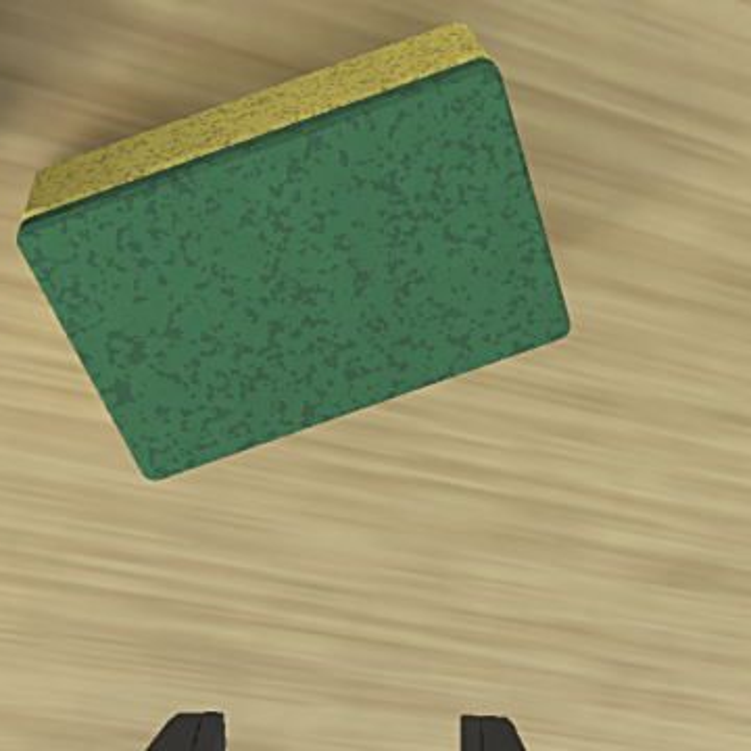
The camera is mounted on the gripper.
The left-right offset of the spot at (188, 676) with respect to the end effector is five centimetres left.
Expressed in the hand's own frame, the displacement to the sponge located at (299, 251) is two centimetres left, two centimetres up and eleven centimetres forward.
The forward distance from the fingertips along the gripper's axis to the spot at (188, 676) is fifteen centimetres.
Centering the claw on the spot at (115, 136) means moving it five centimetres left and three centimetres up.
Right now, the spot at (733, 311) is seventeen centimetres from the gripper tips.
